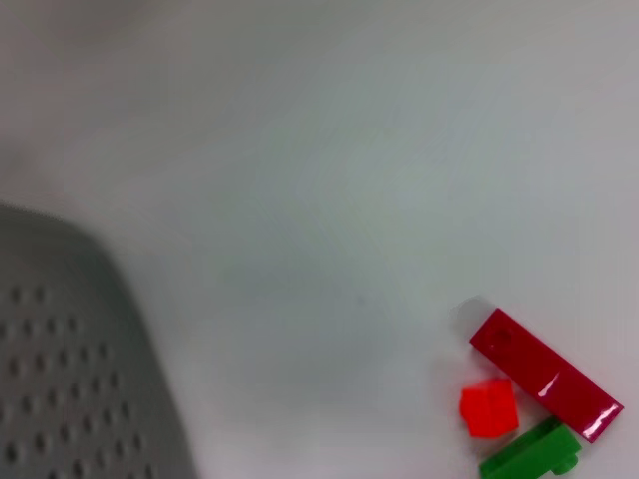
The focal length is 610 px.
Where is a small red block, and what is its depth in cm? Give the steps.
Pixel: (486, 404)
Opposite edges: (483, 382), (494, 438)
Apparent span = √((494 − 483)² + (438 − 382)²) = 57 px
Physical span ≈ 1.7 cm
Depth = focal length × physical span ÷ apparent span = 610 × 1.7 ÷ 57 = 18.2 cm
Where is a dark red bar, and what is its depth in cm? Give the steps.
Pixel: (544, 374)
Opposite edges: (531, 394), (560, 356)
Apparent span = √((560 − 531)² + (394 − 356)²) = 48 px
Physical span ≈ 1.5 cm
Depth = focal length × physical span ÷ apparent span = 610 × 1.5 ÷ 48 = 19.1 cm
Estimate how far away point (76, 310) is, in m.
0.195
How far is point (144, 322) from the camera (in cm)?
23.7
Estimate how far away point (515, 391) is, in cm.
20.5
